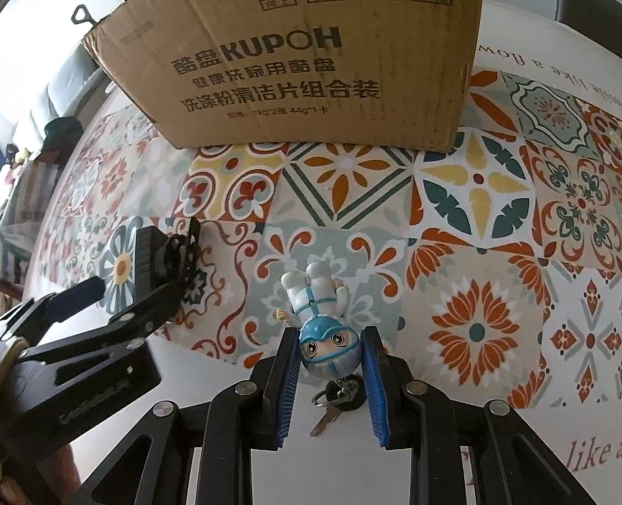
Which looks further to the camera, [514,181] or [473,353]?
[514,181]

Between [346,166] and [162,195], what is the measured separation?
161 millimetres

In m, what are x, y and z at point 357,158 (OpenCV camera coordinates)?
(0.031, -0.065, 0.181)

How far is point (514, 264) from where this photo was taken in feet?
0.433

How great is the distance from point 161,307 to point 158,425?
0.100m

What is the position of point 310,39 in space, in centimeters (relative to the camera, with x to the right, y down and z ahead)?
(-0.2, -10.2, 10.5)

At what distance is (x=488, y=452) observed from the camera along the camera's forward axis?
0.151 ft

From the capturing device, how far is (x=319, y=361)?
98 millimetres

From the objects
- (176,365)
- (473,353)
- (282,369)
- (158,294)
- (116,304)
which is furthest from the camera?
(116,304)

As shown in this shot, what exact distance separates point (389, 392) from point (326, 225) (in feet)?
0.375

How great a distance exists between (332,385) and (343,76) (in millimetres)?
162

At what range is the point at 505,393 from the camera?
0.111 m

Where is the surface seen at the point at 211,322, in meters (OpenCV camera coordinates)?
(-0.065, 0.044, 0.168)

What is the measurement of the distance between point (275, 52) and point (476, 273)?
16.2 cm

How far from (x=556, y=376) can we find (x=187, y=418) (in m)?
0.186

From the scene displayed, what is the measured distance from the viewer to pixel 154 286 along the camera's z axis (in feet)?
0.530

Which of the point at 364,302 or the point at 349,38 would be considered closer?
the point at 349,38

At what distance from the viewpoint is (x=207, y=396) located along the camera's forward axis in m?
0.153

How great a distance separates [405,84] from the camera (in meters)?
0.119

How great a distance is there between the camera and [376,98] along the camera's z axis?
0.439 ft

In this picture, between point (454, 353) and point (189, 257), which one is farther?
point (189, 257)

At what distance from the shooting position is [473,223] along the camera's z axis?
0.147 m

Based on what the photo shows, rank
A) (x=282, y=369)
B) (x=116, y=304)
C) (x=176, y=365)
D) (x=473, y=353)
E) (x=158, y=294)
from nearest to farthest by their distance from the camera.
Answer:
(x=282, y=369) < (x=473, y=353) < (x=158, y=294) < (x=176, y=365) < (x=116, y=304)
